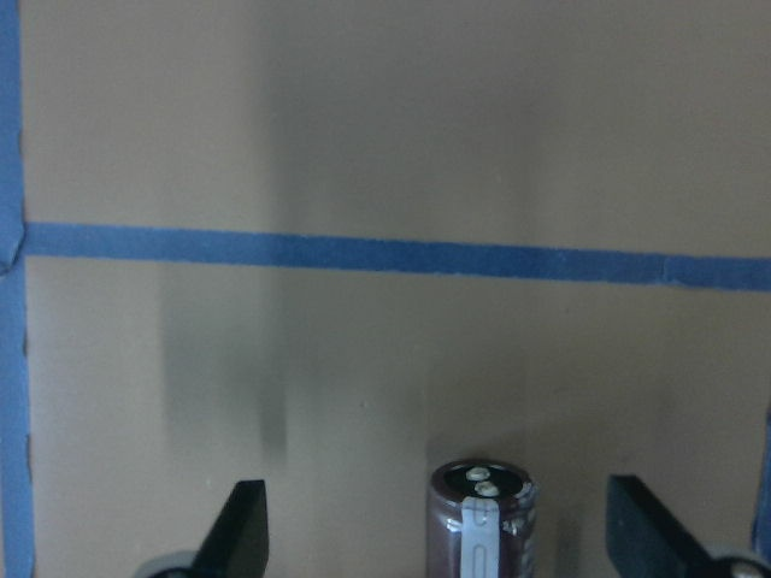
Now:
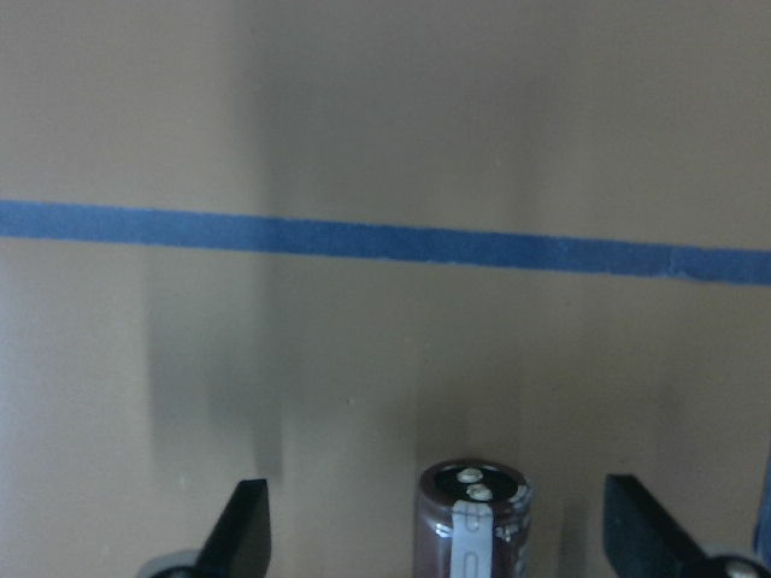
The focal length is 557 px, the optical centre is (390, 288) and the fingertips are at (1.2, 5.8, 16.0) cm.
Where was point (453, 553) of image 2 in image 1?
[463, 546]
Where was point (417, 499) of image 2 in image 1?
[429, 496]
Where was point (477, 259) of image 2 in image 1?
[481, 270]
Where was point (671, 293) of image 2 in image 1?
[665, 299]
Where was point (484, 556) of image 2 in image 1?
[492, 549]
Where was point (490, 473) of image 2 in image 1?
[497, 472]
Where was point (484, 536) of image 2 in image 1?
[492, 529]
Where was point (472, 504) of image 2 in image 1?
[479, 500]
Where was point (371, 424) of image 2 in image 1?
[384, 426]
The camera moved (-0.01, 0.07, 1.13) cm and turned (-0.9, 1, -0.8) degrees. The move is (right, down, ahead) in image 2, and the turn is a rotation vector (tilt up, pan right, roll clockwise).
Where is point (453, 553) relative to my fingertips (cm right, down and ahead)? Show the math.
Same point in image 1: (463, 546)
Lens distortion: small
With the camera's turn undone = (463, 546) rotated by (0.9, -1, 0.8) degrees = (449, 536)
Parallax in y = 536 - 553 = -17 px
Pixels from centre = 536 - 288 = 248 px
Depth = (focal length * move down - pixels from centre * move ahead) / parallax = (557 * 0.07 - 248 * 1.13) / (-17) = (38.99 - 280.24) / (-17) = -241.25 / (-17) = 14.2 cm
Right of the camera = (x - centre x) * depth / focal length = (453 - 390) * 14.2 / 557 = 1.6 cm
Down from the camera = (y - centre y) * depth / focal length = (553 - 288) * 14.2 / 557 = 6.8 cm
Offset = (right, down, depth) - fingertips = (1.6, 6.8, 14.2) - (1.2, 5.8, 16.0) = (0.4, 1.0, -1.8) cm
Would closing now pinch that exact spot? yes
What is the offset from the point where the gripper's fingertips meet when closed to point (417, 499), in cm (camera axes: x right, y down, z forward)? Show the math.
Same point in image 1: (429, 496)
Lens distortion: small, but the parallax is too slight for a reliable depth
Estimated depth: about 15.5 cm
Right of the camera = (x - centre x) * depth / focal length = (417 - 390) * 15.5 / 557 = 0.8 cm
Down from the camera = (y - centre y) * depth / focal length = (499 - 288) * 15.5 / 557 = 5.9 cm
Offset = (right, down, depth) - fingertips = (0.8, 5.9, 15.5) - (1.2, 5.8, 16.0) = (-0.4, 0.1, -0.5) cm
Would closing now pinch that exact spot? yes
